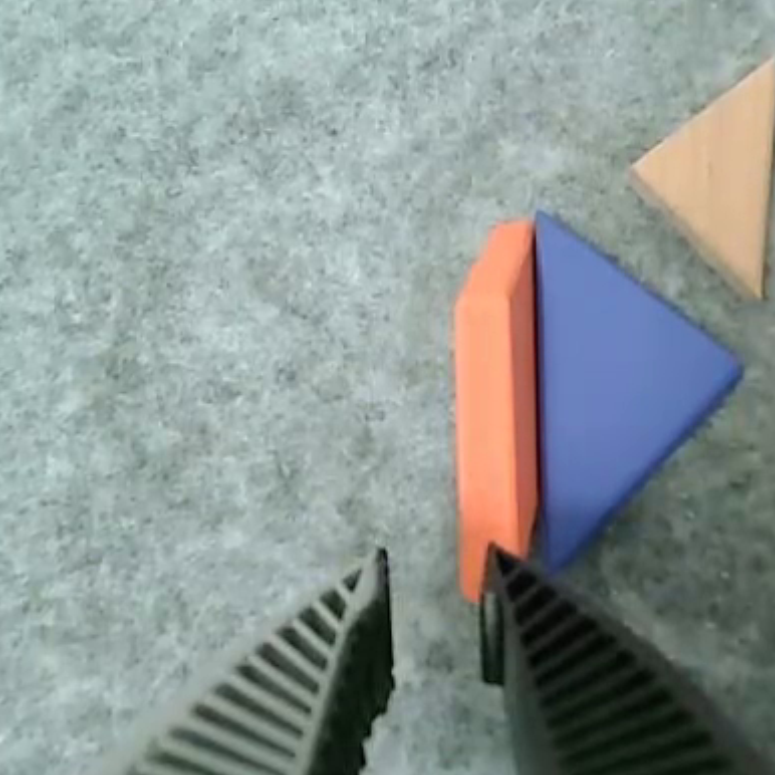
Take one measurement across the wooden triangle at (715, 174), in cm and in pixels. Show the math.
True span ≈ 2.3 cm
Edge pixels: (631, 168), (771, 178)
Apparent span = sqrt((771 - 631)^2 + (178 - 168)^2) = 140 px
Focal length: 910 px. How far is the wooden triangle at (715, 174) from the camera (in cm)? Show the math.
Distance = focal length * true span / apparent span = 910 * 2.3 / 140 = 14.9 cm
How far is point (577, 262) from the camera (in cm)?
14.7
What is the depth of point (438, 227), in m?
0.169
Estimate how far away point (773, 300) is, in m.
0.153
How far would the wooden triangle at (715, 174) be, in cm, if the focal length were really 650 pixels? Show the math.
Distance = focal length * true span / apparent span = 650 * 2.3 / 140 = 10.7 cm
